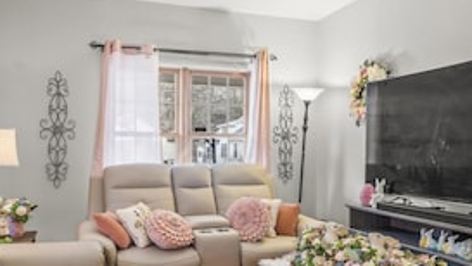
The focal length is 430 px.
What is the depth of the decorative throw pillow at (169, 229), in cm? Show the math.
Edges: (145, 229), (193, 229)
Physical span: about 33.6 cm
Span in pixels = 193 - 145 = 48 px
Depth = focal length * physical span / span in pixels = 430 * 33.6 / 48 = 301.0 cm
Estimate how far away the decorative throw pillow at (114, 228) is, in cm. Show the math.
Edges: (99, 212), (125, 249)
Physical span: about 32.0 cm
Span in pixels = sqrt((125 - 99)^2 + (249 - 212)^2) = 45 px
Depth = focal length * physical span / span in pixels = 430 * 32.0 / 45 = 305.8 cm
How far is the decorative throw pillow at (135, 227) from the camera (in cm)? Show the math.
Edges: (139, 202), (139, 248)
Physical span: about 32.9 cm
Span in pixels = 248 - 202 = 46 px
Depth = focal length * physical span / span in pixels = 430 * 32.9 / 46 = 307.5 cm
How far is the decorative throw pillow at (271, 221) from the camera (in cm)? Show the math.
Edges: (271, 199), (273, 237)
Physical span: about 30.8 cm
Span in pixels = sqrt((273 - 271)^2 + (237 - 199)^2) = 38 px
Depth = focal length * physical span / span in pixels = 430 * 30.8 / 38 = 348.5 cm
